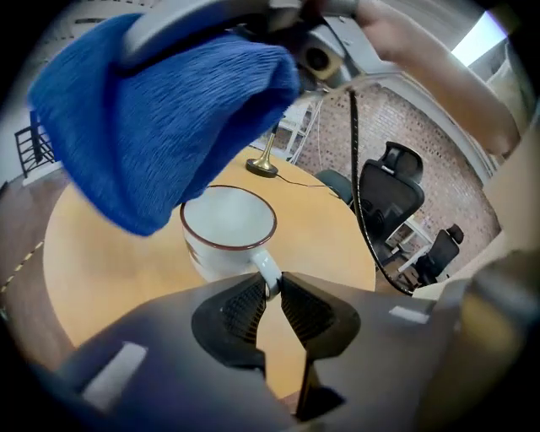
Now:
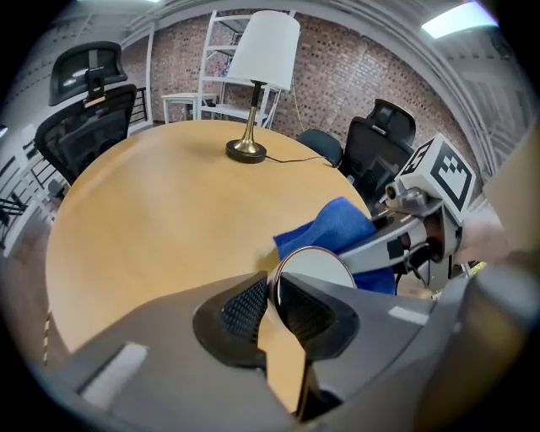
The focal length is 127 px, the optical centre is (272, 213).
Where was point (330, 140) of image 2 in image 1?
[344, 180]
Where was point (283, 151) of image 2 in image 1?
[294, 177]
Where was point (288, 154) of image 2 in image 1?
[297, 179]
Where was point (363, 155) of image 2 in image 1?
[373, 195]
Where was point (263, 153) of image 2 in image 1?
[275, 171]
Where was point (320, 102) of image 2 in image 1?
[341, 149]
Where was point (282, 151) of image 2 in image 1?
[293, 176]
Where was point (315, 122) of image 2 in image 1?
[334, 167]
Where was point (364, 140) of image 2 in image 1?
[375, 181]
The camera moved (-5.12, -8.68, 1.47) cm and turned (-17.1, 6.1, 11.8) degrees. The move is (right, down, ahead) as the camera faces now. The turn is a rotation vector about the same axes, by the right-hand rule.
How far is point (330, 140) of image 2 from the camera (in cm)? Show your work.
Same point in image 1: (344, 180)
Lens distortion: too large to triangulate
Depth: about 88.9 cm
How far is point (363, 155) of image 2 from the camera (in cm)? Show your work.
Same point in image 1: (373, 195)
Lens distortion: too large to triangulate
Depth: about 71.6 cm
